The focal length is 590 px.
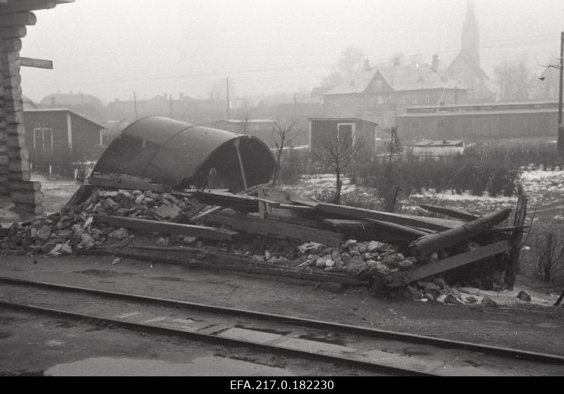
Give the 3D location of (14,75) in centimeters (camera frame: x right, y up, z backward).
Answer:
(-708, 322, -1552)

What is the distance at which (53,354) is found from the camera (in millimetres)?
6023

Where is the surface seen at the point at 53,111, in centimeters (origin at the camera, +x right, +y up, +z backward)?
(-1695, 631, -4356)

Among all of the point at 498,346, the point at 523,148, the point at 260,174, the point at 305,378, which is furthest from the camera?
the point at 523,148

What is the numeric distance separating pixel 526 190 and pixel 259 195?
14.0 metres

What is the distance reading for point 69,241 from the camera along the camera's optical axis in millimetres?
12266

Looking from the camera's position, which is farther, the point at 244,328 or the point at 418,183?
the point at 418,183

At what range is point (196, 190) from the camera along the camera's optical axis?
40.6 ft

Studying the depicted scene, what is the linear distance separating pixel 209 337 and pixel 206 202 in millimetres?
5581

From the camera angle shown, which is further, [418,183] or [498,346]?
[418,183]

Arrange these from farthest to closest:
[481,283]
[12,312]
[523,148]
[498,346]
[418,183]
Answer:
[523,148], [418,183], [481,283], [12,312], [498,346]

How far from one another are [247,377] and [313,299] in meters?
3.26

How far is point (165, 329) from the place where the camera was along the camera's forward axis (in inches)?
264

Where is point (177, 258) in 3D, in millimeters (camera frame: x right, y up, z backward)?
(-1937, -1128, -10844)

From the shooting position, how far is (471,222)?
9391 millimetres

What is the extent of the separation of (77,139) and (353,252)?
39.0m

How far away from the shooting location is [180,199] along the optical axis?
43.5ft

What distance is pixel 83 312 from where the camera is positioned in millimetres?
7777

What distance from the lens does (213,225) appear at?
1159cm

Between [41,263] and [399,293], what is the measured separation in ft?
22.8

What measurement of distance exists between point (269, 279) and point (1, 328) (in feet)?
13.4

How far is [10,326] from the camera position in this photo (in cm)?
713

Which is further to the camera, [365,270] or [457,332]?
[365,270]
